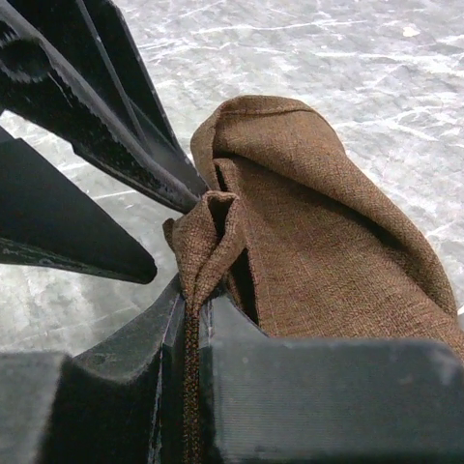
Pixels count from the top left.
**Question:** Camera view: the brown cloth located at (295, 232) left or right of the gripper?
**Answer:** right

